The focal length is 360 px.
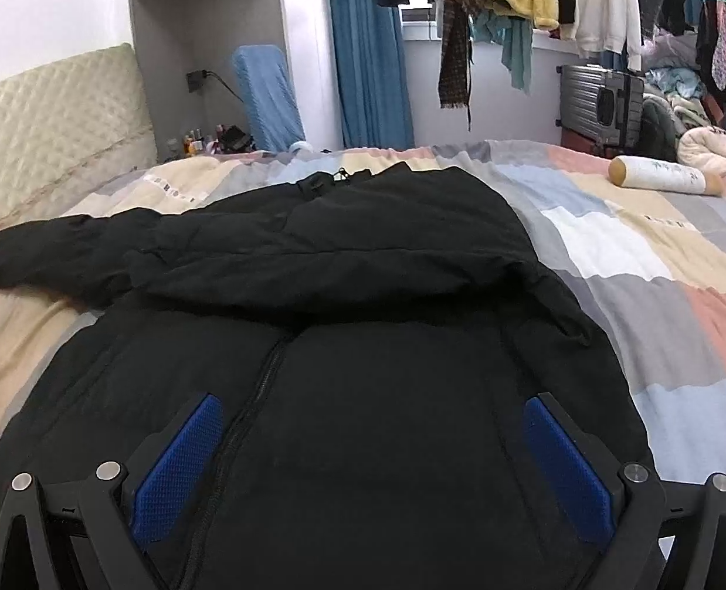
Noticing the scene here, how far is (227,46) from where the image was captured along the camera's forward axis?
3.764 feet

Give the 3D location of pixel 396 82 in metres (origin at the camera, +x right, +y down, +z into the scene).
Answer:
(0.191, -1.225, 1.816)

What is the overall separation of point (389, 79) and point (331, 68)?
34.6 centimetres

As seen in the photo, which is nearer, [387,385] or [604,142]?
[387,385]

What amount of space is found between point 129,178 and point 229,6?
92.8 centimetres

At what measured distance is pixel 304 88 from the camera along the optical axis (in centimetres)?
135.4

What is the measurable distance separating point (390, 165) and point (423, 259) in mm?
513

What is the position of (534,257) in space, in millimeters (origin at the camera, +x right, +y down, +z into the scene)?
(152, -33, 293)

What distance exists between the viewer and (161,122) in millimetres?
1081

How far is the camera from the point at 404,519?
0.553 ft

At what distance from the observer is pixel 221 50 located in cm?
116.0

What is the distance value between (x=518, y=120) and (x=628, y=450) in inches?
88.42

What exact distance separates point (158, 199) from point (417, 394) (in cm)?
71.8

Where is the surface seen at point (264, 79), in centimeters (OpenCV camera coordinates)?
(-33.0, -71.1, 100.7)

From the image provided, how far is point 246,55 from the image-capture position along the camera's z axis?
88.7 centimetres

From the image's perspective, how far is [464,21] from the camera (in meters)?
1.02

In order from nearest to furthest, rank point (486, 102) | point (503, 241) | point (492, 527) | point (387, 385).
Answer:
point (492, 527), point (387, 385), point (503, 241), point (486, 102)

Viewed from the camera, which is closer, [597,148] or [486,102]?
[597,148]

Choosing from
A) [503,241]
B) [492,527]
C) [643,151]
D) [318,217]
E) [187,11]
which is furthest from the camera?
[643,151]

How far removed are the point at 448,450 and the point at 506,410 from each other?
59 millimetres

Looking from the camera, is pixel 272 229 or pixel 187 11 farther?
pixel 187 11

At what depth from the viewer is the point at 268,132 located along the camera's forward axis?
3.464 ft

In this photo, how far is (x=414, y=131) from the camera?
2064 millimetres
